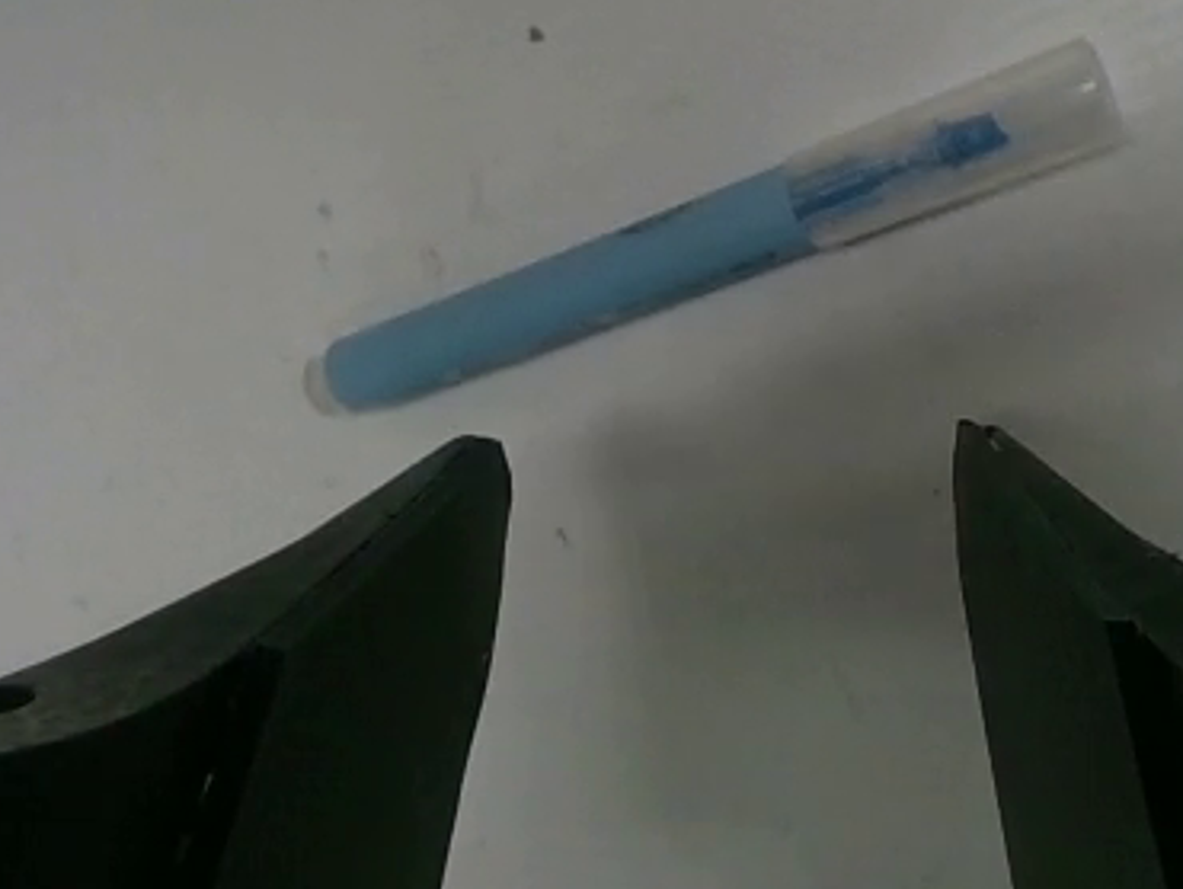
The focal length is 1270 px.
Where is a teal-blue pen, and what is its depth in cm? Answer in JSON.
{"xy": [1034, 116], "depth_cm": 15.2}
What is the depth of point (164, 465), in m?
0.209
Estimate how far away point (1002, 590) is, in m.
0.118
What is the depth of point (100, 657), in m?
0.084
